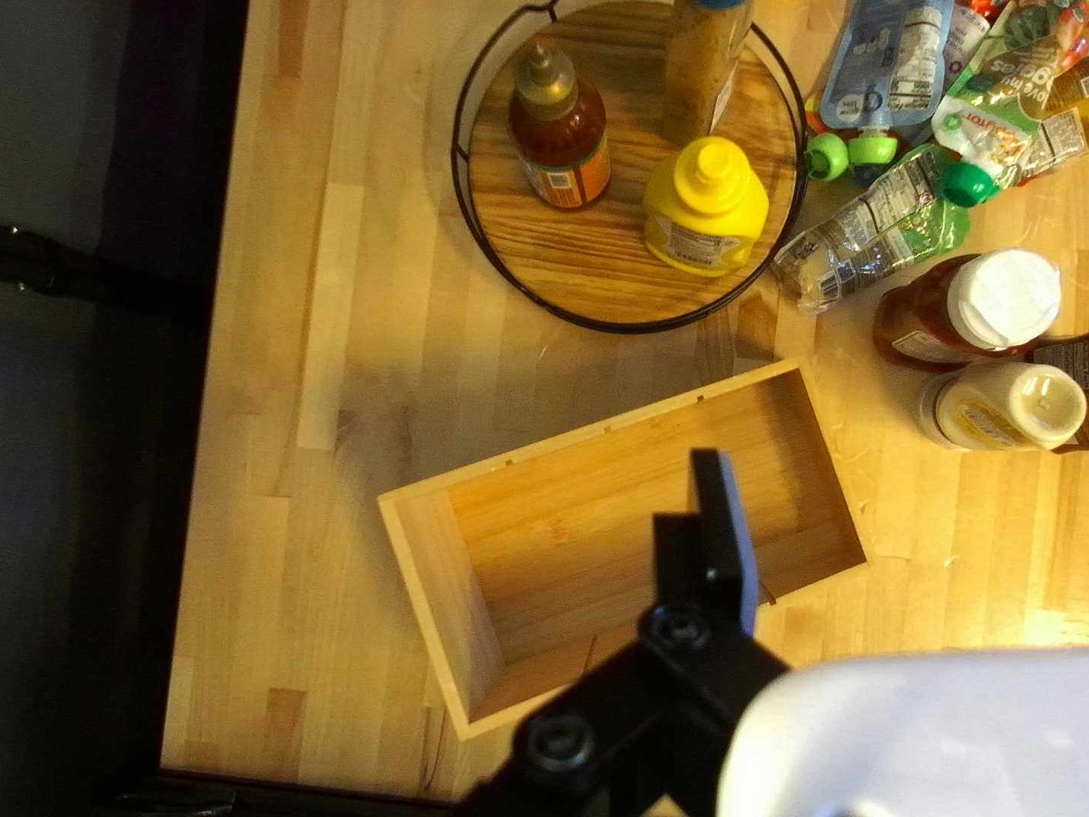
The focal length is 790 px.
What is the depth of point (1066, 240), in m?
0.569
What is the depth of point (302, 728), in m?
0.575
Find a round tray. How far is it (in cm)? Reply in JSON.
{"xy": [569, 256], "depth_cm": 55.2}
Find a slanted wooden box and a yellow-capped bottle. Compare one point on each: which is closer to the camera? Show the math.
Slanted wooden box: pixel (524, 529), depth ≈ 56.2 cm
Yellow-capped bottle: pixel (705, 200), depth ≈ 41.2 cm
Comparison: 41.2 < 56.2
Closer: yellow-capped bottle
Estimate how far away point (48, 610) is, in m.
0.645
